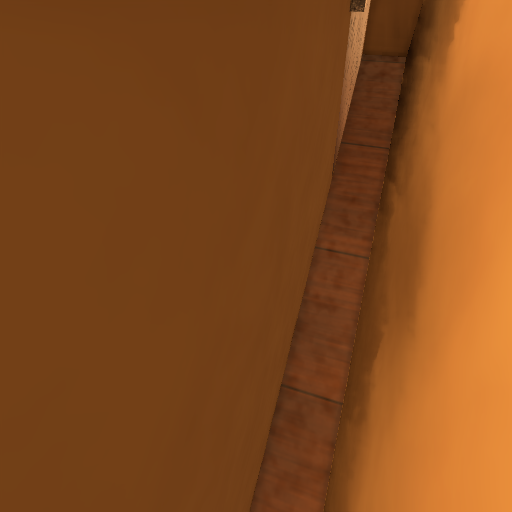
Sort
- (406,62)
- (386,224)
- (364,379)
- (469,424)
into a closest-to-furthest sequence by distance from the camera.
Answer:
(469,424)
(364,379)
(386,224)
(406,62)

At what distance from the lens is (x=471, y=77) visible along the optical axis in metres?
0.539

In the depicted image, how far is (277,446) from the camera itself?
1278 millimetres

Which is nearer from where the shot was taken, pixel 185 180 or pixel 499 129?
pixel 185 180

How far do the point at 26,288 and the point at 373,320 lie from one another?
1.008 metres

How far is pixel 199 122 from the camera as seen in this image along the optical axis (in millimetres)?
221

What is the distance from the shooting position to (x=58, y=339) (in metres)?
0.142

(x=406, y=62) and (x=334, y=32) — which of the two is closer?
(x=334, y=32)

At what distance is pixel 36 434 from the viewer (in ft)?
0.463

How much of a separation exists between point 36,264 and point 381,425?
681mm

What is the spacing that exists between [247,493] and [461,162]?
1084mm

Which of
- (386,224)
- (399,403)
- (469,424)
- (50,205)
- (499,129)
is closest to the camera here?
(50,205)

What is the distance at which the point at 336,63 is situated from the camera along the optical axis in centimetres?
87.2

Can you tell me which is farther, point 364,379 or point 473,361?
point 364,379

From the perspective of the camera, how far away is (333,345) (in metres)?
1.391

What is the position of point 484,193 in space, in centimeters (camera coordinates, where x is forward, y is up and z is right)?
(38.4, 7.4, 27.2)

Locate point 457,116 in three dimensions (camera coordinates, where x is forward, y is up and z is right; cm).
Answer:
(57.1, 24.7, 35.6)

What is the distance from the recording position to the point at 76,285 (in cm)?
14.5

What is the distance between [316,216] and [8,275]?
123.7cm

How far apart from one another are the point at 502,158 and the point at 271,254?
0.339 meters

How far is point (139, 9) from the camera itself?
0.146 m

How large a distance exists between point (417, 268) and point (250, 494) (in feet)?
3.263

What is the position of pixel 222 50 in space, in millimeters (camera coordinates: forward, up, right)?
(231, 147, -24)
